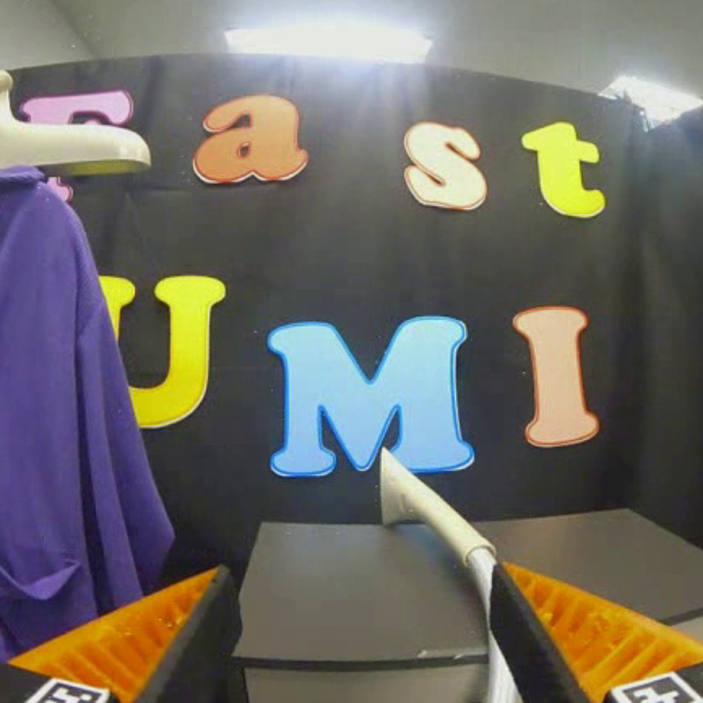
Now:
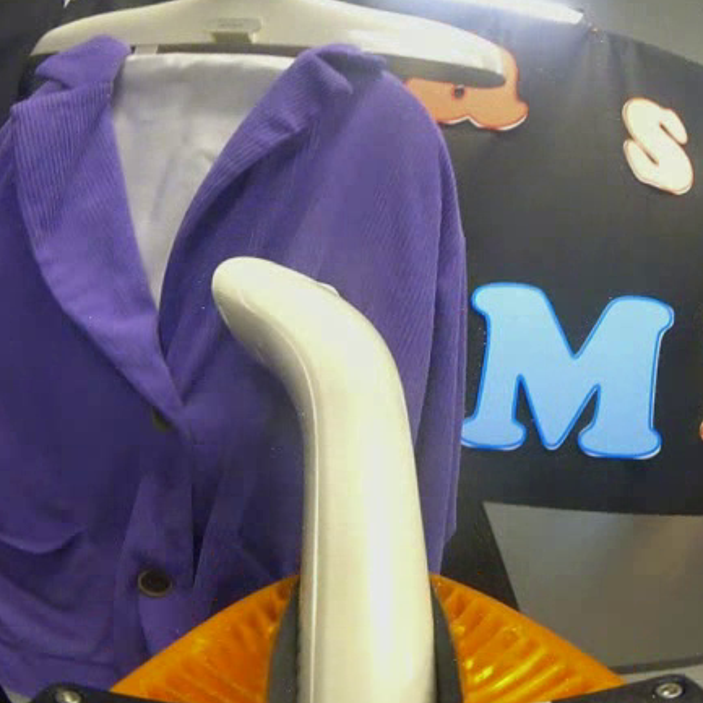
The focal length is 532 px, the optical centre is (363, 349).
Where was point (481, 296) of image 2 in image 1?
[276, 338]
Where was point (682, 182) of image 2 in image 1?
[473, 197]
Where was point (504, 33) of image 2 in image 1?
[289, 83]
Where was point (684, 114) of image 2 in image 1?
[477, 129]
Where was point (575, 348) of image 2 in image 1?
[370, 374]
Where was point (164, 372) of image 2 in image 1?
out of view
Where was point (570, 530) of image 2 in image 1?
[328, 543]
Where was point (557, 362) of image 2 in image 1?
[355, 390]
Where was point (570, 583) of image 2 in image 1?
[290, 587]
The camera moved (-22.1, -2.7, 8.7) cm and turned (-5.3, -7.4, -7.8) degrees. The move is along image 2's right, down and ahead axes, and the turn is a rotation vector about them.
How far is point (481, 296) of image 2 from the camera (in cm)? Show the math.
Same point in image 1: (276, 338)
Lens distortion: too large to triangulate
Depth by eye ≈ 84.4 cm
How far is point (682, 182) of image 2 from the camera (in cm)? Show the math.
Same point in image 1: (473, 197)
Lens distortion: too large to triangulate
Depth by eye ≈ 86.4 cm
